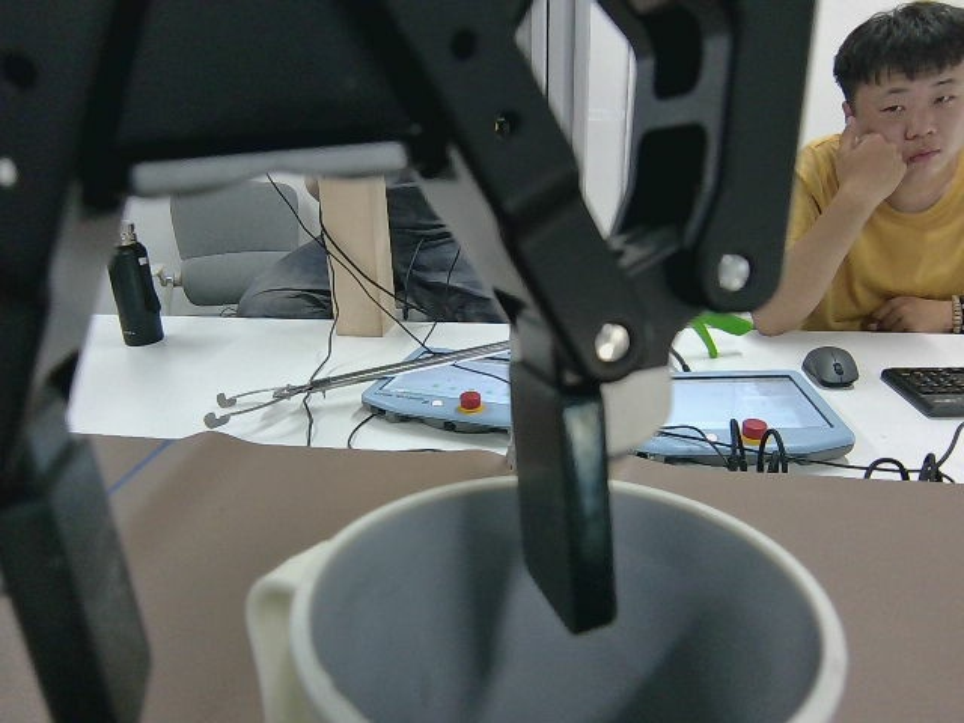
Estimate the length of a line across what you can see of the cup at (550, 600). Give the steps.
Actual size ≈ 10.0 cm
Edges: (249, 600), (829, 600)
Size in the image = 829 − 249 = 580 px
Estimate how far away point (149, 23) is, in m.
0.072
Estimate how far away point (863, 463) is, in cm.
83.8
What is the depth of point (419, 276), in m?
1.572
